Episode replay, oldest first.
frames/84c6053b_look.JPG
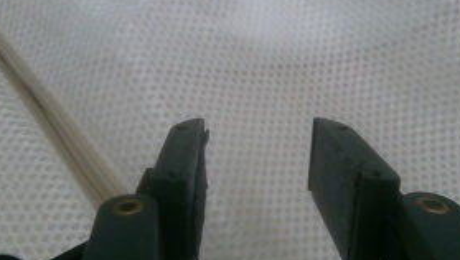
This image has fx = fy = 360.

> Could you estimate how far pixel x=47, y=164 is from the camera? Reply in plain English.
Around 16.6 centimetres.
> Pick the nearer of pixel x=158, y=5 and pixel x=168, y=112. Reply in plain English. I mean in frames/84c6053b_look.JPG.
Pixel x=168, y=112 is closer to the camera.
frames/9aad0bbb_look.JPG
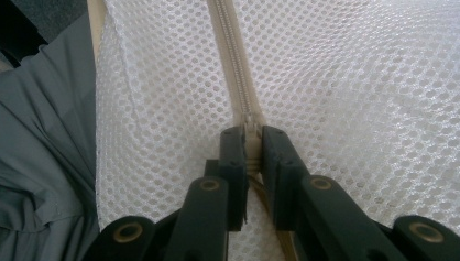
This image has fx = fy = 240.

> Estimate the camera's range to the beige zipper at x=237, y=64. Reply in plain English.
Around 10.4 centimetres.
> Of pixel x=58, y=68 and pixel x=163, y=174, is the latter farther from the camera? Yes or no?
No
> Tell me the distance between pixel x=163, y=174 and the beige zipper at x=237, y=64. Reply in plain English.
Estimated: 5.5 centimetres.
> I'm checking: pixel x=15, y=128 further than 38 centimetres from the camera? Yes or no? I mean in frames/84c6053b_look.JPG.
No
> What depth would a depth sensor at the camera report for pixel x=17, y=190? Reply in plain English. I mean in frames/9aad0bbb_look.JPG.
Somewhere near 20.4 centimetres.
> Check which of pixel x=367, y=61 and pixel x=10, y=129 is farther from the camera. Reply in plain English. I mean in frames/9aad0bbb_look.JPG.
My answer is pixel x=10, y=129.
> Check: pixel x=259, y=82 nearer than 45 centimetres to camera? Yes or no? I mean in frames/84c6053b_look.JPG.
Yes
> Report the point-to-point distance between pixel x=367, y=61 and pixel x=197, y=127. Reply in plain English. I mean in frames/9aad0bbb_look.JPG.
My estimate is 8.1 centimetres.
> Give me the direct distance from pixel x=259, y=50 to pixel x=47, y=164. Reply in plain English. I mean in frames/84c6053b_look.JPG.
Estimated: 12.2 centimetres.
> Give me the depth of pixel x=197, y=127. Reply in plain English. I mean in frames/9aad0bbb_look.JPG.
I'd estimate 9.6 centimetres.
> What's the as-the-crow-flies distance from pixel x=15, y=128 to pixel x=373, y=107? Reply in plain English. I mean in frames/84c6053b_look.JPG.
18.0 centimetres
